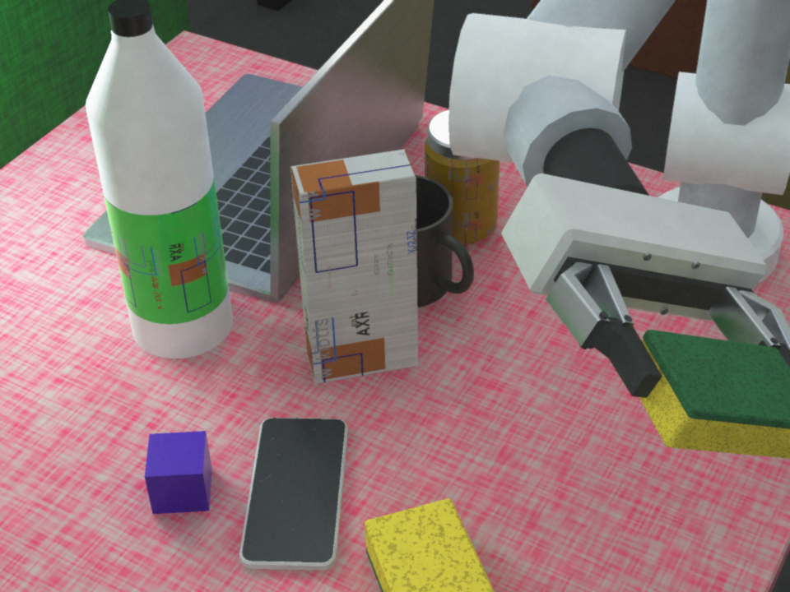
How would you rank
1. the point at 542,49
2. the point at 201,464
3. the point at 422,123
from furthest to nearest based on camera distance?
the point at 422,123, the point at 201,464, the point at 542,49

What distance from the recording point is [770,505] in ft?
3.290

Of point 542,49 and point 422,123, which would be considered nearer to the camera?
point 542,49

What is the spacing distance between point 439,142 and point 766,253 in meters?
0.304

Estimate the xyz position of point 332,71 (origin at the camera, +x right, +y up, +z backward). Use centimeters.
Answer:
(-5.2, 18.8, -111.0)

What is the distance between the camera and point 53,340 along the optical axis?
3.786 feet

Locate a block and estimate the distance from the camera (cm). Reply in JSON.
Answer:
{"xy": [178, 472], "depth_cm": 98.2}

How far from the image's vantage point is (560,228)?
701 mm

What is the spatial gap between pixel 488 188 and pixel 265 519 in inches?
15.05

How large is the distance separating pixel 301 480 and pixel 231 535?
0.068 meters

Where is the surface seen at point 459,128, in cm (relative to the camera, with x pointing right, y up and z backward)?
(4.1, 10.6, -84.7)

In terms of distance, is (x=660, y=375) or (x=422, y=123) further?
(x=422, y=123)

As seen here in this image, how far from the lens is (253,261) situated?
120.8cm

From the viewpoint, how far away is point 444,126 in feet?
3.902

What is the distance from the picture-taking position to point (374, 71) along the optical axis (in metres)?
1.204

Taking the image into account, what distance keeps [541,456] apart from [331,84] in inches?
13.97

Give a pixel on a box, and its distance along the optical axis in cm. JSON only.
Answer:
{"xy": [358, 264], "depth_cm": 103.3}

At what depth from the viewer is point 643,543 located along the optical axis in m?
0.978

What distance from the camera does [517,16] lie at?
342.9cm
